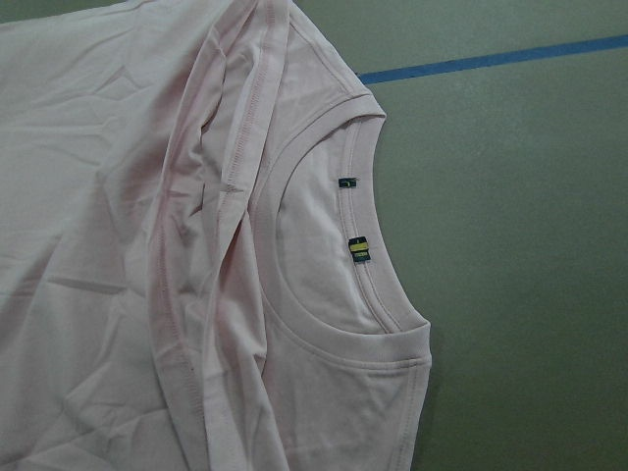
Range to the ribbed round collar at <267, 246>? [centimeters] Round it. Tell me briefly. The z-distance from the camera to the ribbed round collar at <267, 246> is 31 centimetres.
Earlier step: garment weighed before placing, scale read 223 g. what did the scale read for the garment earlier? The scale read 223 g.
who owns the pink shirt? Can't tell from the photo.
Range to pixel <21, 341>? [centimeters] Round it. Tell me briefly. The range from the camera to pixel <21, 341> is 31 centimetres.
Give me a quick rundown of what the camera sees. A pale pink garment with a round neckline lies on a flat greenish-grey surface, with its collar pointing right. The fabric is folded and wrinkled, and small dark labels sit inside the neck. A blue stripe crosses the surface near the top right.
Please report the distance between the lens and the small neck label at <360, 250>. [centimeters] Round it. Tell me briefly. From the viewpoint of this photo, the small neck label at <360, 250> is 30 centimetres away.
